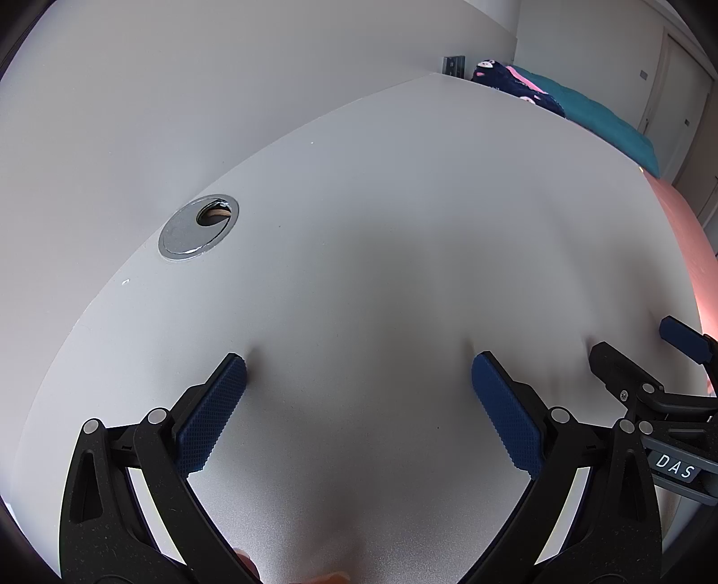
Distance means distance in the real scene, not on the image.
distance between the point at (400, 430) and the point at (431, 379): 3 cm.
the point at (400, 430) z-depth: 11 cm.
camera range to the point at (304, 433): 11 cm.
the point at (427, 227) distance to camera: 17 cm.
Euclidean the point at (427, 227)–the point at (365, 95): 27 cm.
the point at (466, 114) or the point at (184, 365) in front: The point at (184, 365).
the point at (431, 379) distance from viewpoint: 12 cm.
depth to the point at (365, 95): 32 cm.
